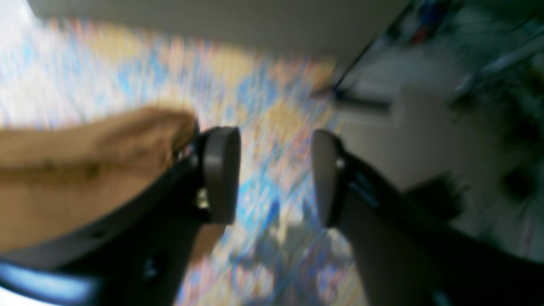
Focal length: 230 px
Could you estimate how far the spot at (303,131) is from the camera? Answer in a sentence.
The depth is 541 millimetres.

I want to know how far the spot at (146,148) is from the camera. Tell me briefly.
Roughly 416 millimetres.

Looking at this photo, what's the depth of the spot at (18,219)? Answer in a sentence.
The depth is 347 millimetres.

What margin of depth does the spot at (123,87) have over the spot at (2,215)? Tell me briefly.
Around 123 millimetres, I think.

Work out how far the spot at (474,156) is from the camera's viewpoint. Answer in a sentence.
The spot at (474,156) sits about 672 millimetres away.

